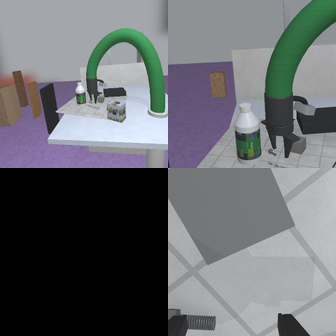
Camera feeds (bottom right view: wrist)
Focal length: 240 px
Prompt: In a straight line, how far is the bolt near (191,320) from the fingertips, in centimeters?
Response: 2.4

